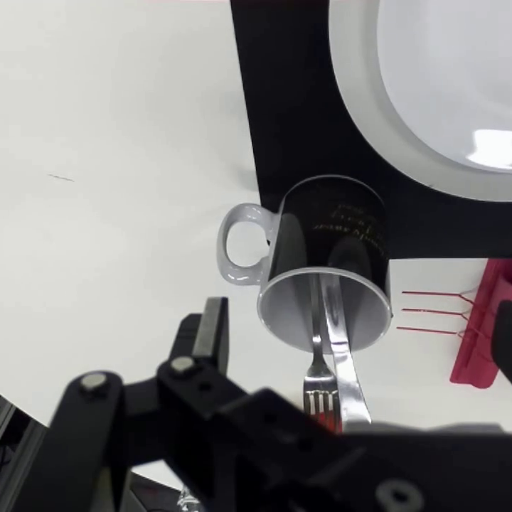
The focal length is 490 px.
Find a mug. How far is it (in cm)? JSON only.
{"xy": [326, 228], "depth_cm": 31.7}
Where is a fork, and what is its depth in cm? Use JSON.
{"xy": [319, 382], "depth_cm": 34.0}
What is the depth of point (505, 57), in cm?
27.9
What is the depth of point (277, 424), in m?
0.090
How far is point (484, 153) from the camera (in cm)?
30.6
